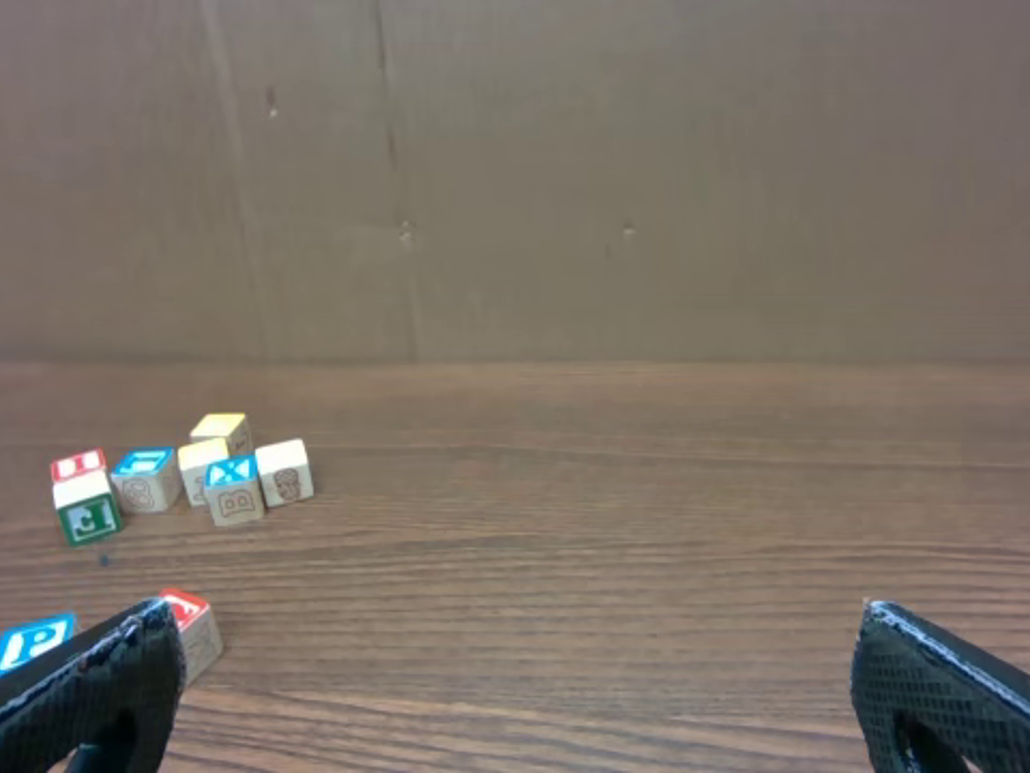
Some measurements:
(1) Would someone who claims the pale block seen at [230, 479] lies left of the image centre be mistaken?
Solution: No
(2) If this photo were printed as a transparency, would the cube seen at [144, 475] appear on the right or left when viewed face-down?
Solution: Right
